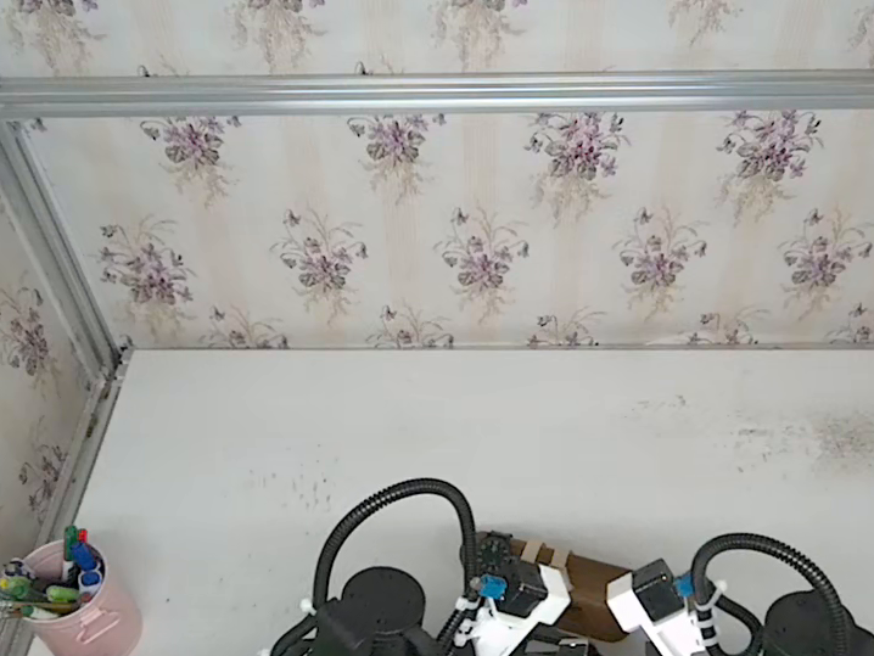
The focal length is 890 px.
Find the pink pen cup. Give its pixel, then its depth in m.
(65, 589), 0.839 m
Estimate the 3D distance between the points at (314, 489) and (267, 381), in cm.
22.4
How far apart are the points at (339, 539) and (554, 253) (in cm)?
69.8
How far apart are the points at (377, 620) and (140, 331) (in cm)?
81.0
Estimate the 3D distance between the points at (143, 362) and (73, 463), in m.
0.164
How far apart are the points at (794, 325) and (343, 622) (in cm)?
88.3
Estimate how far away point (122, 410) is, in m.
1.159
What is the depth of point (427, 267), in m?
1.158
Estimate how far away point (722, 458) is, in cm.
110.9
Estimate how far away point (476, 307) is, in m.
1.204
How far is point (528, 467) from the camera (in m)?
1.091
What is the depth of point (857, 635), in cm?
55.9
